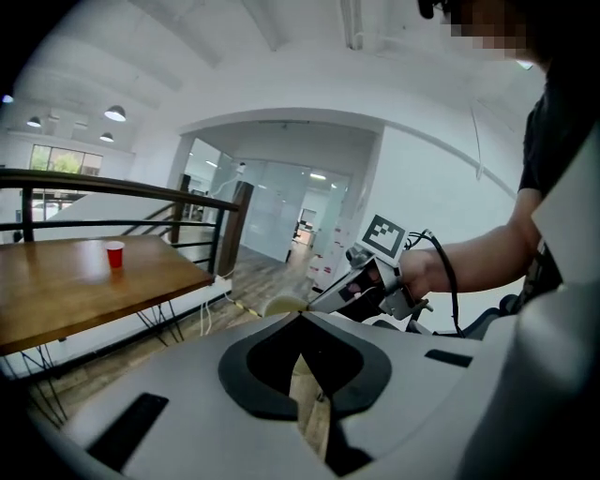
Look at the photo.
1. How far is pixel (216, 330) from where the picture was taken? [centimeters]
Around 98 cm.
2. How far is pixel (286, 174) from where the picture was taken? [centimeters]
Around 324 cm.
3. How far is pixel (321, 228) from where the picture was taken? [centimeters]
Around 311 cm.
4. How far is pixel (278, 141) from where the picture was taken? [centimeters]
Around 295 cm.
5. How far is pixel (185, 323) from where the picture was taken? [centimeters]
Around 89 cm.
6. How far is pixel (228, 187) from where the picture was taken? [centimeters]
Around 373 cm.
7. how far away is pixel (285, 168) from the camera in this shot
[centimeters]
Around 323 cm.
